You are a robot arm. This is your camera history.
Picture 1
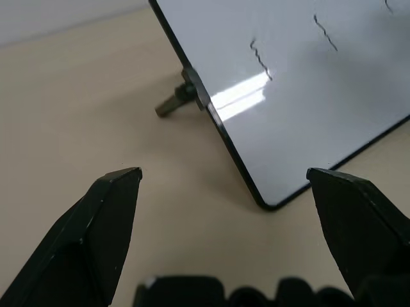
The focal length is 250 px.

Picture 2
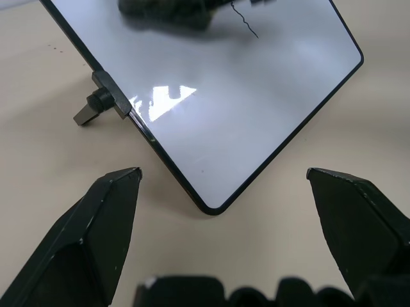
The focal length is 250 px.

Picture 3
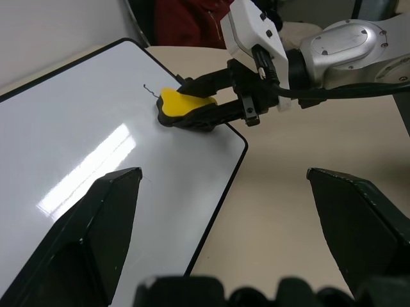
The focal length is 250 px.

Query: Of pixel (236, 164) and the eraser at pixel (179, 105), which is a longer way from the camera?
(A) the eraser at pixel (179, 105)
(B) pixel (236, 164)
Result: B
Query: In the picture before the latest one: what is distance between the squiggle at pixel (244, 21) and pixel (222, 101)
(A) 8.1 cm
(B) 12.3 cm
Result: A
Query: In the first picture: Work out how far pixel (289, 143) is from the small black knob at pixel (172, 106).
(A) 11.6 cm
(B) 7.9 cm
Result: A
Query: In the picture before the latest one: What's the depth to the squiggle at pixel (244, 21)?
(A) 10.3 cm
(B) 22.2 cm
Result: B
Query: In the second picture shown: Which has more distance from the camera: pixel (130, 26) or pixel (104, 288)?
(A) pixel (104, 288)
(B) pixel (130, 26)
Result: B
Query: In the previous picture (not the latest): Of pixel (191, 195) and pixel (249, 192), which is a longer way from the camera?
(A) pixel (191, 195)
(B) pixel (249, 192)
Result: B
